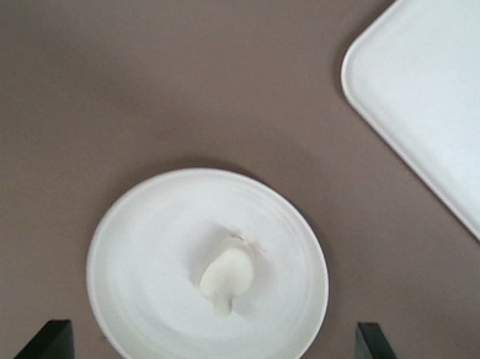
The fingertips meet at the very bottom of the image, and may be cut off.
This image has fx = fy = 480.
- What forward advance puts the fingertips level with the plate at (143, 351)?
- The approach depth from the fingertips to the plate at (143, 351) is about 24.7 centimeters.
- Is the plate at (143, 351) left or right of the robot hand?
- To center on the plate at (143, 351), the arm must translate left.
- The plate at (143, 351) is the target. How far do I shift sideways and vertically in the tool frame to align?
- The in-plane displacement from the gripper axis to the plate at (143, 351) amounts to 7.9 centimeters to the left and 12.1 centimeters down.
